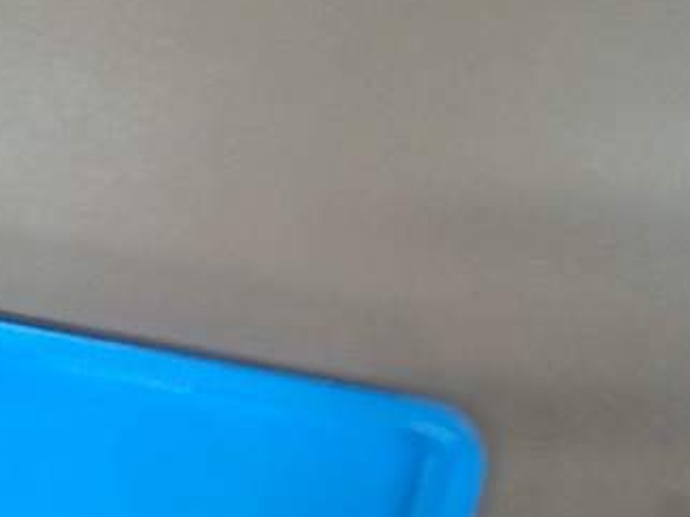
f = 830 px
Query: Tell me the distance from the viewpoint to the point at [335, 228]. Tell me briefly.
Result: The point at [335, 228] sits 44.4 cm from the camera.
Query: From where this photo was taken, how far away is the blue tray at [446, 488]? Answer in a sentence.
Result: The camera's distance to the blue tray at [446, 488] comes out to 43.2 cm.
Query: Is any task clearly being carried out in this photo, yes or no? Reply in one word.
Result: No
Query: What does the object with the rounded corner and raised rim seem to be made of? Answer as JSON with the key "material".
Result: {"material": "plastic"}
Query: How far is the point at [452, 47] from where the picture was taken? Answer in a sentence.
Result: Seen from the camera, the point at [452, 47] lies at a depth of 43.9 cm.
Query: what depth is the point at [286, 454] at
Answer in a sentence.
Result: The point at [286, 454] has a depth from the camera of 45.2 cm.
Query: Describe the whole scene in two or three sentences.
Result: A bright blue, tray-like object with a rounded corner and a raised rim pokes into the lower left of the view. The rest of the photo is a plain, grey-brown surface with soft shading. The picture is somewhat blurry, and nothing else can be made out.
